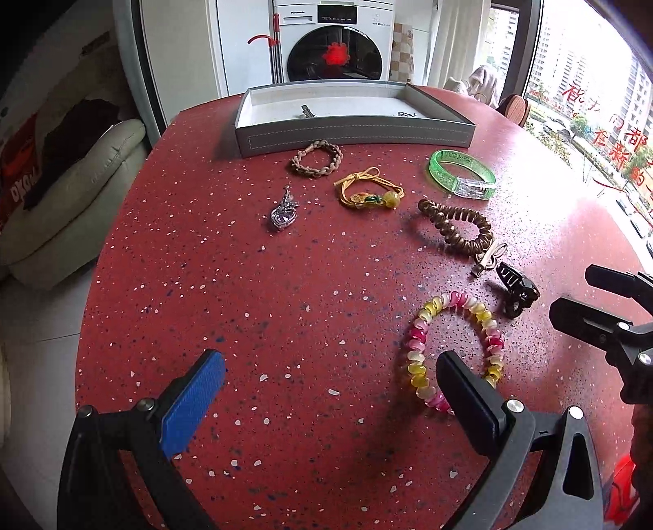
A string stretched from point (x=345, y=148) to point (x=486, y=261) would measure 183 millimetres.
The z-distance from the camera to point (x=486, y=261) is 154 millimetres.
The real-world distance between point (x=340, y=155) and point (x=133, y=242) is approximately 215 millimetres.
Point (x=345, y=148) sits 244 millimetres from the camera.
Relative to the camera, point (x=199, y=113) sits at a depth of 361 millimetres.
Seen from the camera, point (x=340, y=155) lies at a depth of 224 millimetres.
